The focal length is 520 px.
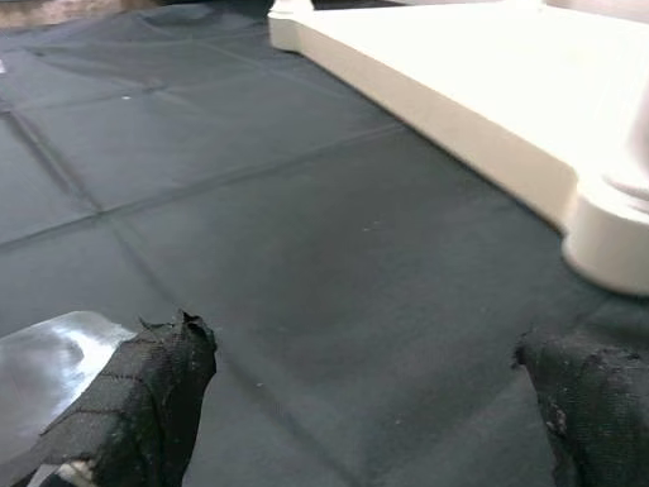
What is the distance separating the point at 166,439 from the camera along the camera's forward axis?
0.080 m

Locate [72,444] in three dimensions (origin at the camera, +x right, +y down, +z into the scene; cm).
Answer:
(-3.1, 2.5, 6.4)

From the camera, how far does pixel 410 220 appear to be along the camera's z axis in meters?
0.269

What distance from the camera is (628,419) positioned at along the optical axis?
71 millimetres

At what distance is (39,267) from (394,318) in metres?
0.159

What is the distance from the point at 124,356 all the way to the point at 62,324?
14.0cm

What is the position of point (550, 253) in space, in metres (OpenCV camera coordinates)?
(0.107, 0.005, 0.241)

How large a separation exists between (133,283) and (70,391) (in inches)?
2.35

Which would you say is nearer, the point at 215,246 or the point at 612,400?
the point at 612,400

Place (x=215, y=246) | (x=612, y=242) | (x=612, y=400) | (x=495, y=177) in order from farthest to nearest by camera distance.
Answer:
(x=495, y=177) → (x=215, y=246) → (x=612, y=242) → (x=612, y=400)

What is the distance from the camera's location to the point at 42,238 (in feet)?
0.837

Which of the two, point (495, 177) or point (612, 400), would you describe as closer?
point (612, 400)

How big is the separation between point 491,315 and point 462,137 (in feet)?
0.519

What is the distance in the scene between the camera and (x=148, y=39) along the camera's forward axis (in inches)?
23.92

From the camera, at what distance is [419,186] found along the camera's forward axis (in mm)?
301

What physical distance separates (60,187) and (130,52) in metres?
0.317

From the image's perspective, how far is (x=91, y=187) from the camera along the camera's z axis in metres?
0.301

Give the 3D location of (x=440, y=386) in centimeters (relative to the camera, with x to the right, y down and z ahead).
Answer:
(4.0, 4.9, 17.5)

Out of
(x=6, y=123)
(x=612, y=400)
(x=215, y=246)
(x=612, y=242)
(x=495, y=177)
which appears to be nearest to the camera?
(x=612, y=400)

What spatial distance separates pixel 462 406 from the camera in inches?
6.57

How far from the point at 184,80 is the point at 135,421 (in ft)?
1.493

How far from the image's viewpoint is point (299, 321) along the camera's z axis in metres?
0.203

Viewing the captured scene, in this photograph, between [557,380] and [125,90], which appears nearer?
[557,380]
